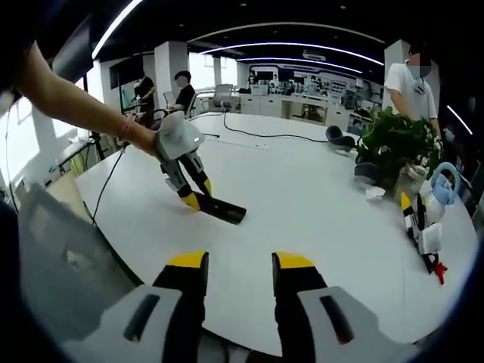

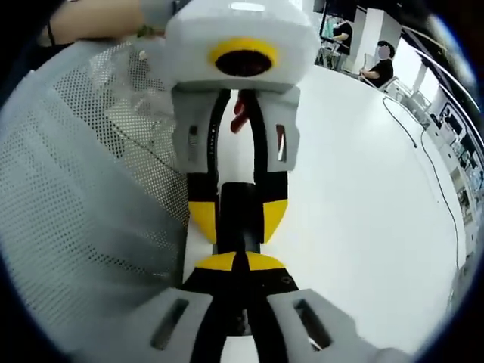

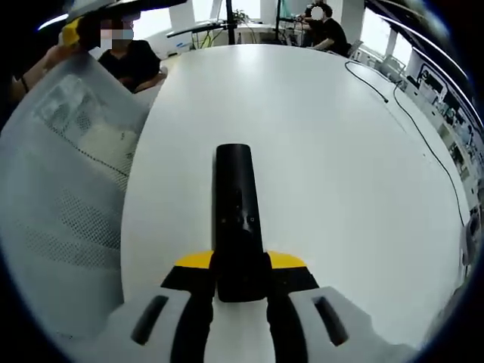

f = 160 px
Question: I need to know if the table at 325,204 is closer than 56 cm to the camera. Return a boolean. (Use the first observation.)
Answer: true

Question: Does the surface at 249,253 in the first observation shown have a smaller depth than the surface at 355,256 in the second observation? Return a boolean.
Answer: false

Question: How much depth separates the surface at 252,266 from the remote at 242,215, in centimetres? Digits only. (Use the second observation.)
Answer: 5.7

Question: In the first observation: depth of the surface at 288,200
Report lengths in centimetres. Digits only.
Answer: 36.6

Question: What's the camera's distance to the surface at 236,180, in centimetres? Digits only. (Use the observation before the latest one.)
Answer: 18.5

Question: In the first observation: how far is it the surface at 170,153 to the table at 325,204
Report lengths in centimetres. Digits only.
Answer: 36.0

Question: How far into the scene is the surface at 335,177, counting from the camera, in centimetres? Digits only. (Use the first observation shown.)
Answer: 44.5

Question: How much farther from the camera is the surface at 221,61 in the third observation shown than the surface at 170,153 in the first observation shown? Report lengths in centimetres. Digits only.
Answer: 11.5

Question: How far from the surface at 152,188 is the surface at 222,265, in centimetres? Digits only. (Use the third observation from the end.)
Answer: 30.9

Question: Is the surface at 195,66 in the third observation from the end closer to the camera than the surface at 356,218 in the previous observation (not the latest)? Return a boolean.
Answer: false

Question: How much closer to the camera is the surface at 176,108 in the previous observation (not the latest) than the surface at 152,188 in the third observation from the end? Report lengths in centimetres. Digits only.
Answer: 32.2

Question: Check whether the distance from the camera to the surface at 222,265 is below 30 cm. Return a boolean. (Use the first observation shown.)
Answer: true

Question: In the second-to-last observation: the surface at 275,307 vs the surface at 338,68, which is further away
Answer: surface at 338,68

